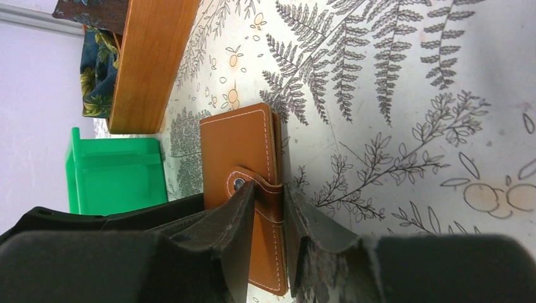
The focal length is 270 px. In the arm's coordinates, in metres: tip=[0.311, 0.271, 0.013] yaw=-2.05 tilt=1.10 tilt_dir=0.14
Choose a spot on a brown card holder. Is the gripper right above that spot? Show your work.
Brown card holder: pixel (241, 132)
Spot straight below the gripper: (269, 188)
Gap right in the picture ≈ -0.021 m
Gap up in the picture ≈ 0.031 m
Picture right, in the arm's axes = (cos(yaw), sin(yaw)) = (cos(-2.05), sin(-2.05)) = (-0.461, -0.887)
Picture up, in the arm's axes = (-sin(yaw), cos(yaw)) = (0.887, -0.461)
Move = gap right × picture right + gap up × picture up = -0.021 × (-0.461, -0.887) + 0.031 × (0.887, -0.461) = (0.037, 0.004) m
New position = tip + move = (0.311, 0.271) + (0.037, 0.004) = (0.348, 0.275) m
Distance to move = √(0.037² + 0.004²) = 0.037 m
Lined up (within 0.02 m)? 0.037 ≥ 0.02, so no
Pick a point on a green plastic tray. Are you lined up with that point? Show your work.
Green plastic tray: pixel (116, 180)
Spot straight below the gripper: (269, 188)
Gap right in the picture ≈ -0.182 m
Gap up in the picture ≈ -0.012 m, after correcting for the viewing angle (in raw pixels, the point is above the landing spot)
Picture right, in the arm's axes = (cos(yaw), sin(yaw)) = (cos(-2.05), sin(-2.05)) = (-0.461, -0.887)
Picture up, in the arm's axes = (-sin(yaw), cos(yaw)) = (0.887, -0.461)
Move = gap right × picture right + gap up × picture up = -0.182 × (-0.461, -0.887) + (-0.012) × (0.887, -0.461) = (0.073, 0.167) m
New position = tip + move = (0.311, 0.271) + (0.073, 0.167) = (0.384, 0.438) m
Distance to move = √(0.073² + 0.167²) = 0.182 m
Lined up (within 0.02 m)? 0.182 ≥ 0.02, so no
